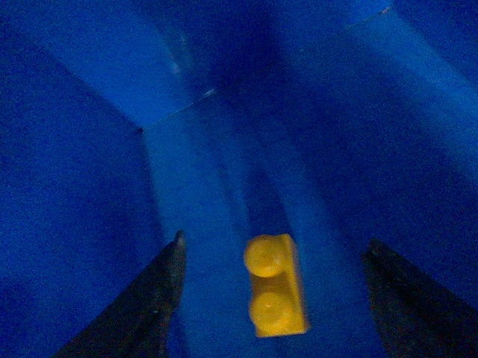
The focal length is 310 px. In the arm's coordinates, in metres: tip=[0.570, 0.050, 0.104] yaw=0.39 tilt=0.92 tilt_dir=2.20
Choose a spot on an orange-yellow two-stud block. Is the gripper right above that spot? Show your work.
Orange-yellow two-stud block: at (275, 285)
Where the gripper would land: (319, 276)
Gap right in the picture ~ -0.025 m
Gap up in the picture ~ -0.007 m
Picture right, in the arm's axes = (cos(yaw), sin(yaw)) = (cos(0.39), sin(0.39)) = (0.925, 0.380)
Picture up, in the arm's axes = (-sin(yaw), cos(yaw)) = (-0.380, 0.925)
Move = gap right * picture right + gap up * picture up = -0.025 * (0.925, 0.380) + (-0.007) * (-0.380, 0.925) = (-0.020, -0.016) m
Goal = tip + move = (0.570, 0.050) + (-0.020, -0.016) = (0.550, 0.034) m
Distance to move = sqrt((-0.020)**2 + (-0.016)**2) = 0.026 m
Lined up (within 0.02 m)? 0.026 >= 0.02, so no
